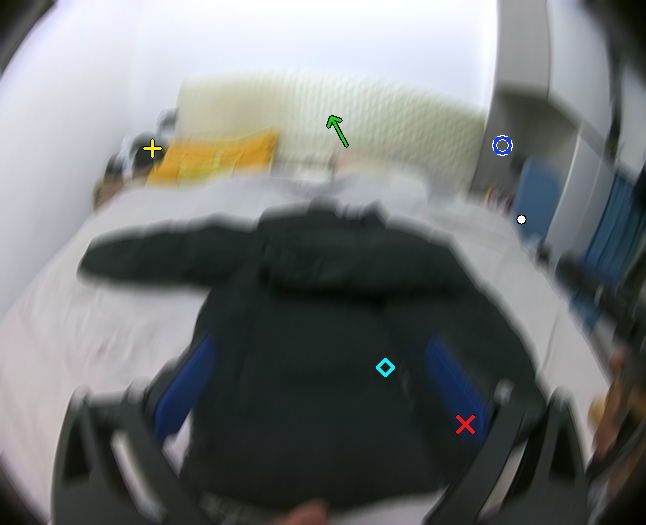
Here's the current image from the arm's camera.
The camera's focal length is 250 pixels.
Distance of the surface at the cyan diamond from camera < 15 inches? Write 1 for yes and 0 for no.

1

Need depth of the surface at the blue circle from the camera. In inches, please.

41.7 inches

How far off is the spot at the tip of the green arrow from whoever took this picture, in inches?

41.5 inches

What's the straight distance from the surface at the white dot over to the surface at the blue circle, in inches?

21.5 inches

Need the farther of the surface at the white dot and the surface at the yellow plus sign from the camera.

The surface at the yellow plus sign

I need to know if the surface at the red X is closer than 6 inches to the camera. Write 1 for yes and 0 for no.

1

